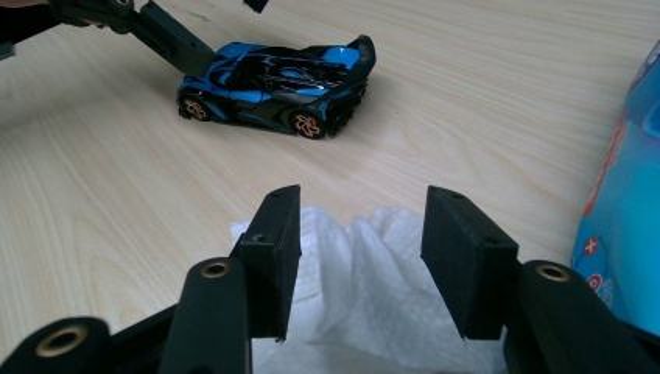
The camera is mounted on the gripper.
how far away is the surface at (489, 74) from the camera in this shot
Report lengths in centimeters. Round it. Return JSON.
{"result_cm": 22}
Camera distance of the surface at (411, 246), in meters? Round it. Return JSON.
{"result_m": 0.15}
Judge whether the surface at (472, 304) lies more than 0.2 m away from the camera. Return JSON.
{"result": false}
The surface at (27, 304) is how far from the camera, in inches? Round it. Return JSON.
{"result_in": 7}
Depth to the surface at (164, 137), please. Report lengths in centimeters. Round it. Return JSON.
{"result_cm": 24}
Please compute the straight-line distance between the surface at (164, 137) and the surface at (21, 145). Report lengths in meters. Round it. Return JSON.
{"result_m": 0.13}
